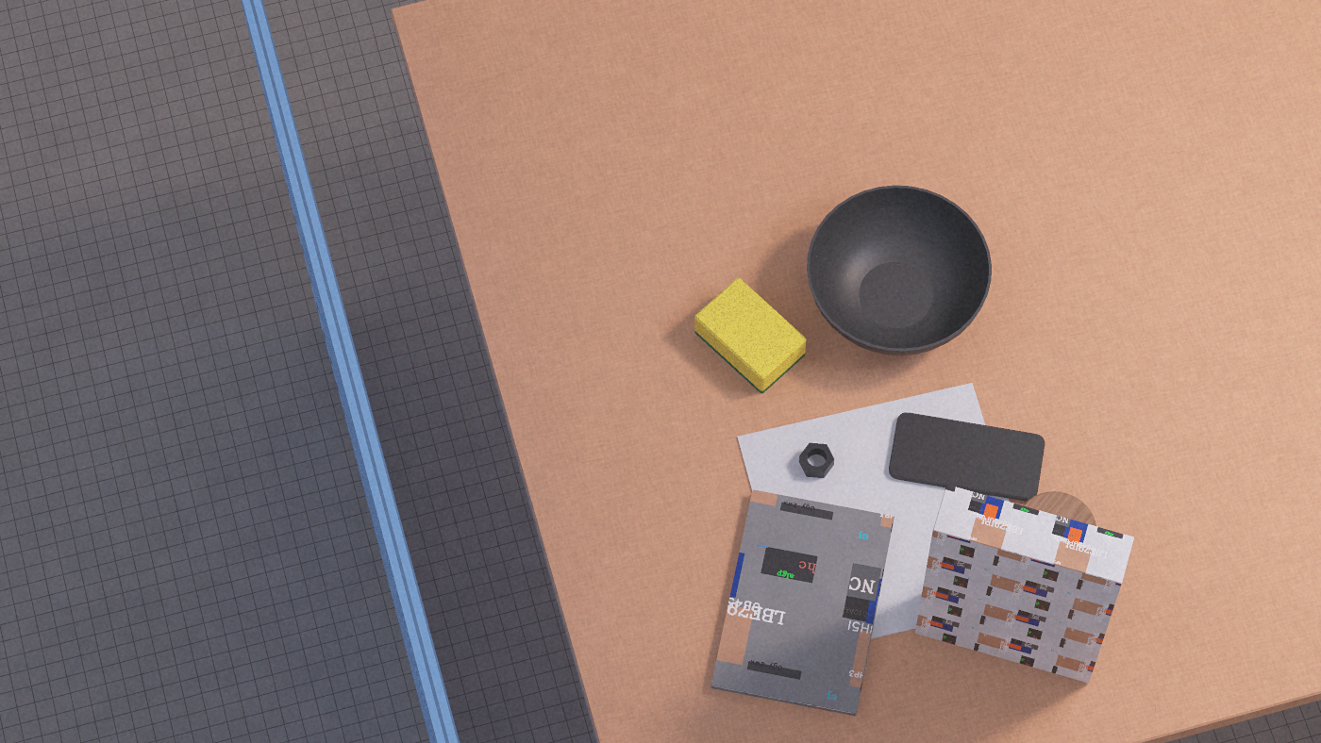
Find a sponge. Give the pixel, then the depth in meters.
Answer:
(750, 335), 3.494 meters

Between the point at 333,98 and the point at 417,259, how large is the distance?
10.88 inches

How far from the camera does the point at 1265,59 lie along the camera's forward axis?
3.671 m

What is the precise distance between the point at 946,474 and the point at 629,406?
0.343 meters

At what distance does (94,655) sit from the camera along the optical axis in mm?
4197

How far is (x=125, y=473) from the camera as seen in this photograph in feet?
14.109

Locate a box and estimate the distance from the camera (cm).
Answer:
(1021, 583), 318.2 cm

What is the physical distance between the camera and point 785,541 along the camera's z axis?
3427 millimetres

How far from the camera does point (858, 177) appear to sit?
3615mm

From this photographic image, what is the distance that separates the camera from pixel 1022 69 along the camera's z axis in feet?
12.037

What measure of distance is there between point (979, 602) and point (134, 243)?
161.2 cm

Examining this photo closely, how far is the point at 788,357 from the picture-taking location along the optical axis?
11.440 ft

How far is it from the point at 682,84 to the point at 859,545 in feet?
1.916

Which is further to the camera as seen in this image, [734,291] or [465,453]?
[465,453]

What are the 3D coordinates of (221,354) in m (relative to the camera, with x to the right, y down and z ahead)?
(-0.582, -0.022, 4.369)

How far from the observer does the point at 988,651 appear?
3.374 meters

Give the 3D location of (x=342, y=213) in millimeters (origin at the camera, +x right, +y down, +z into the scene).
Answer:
(-429, -213, 4454)

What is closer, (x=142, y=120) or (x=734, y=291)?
(x=734, y=291)
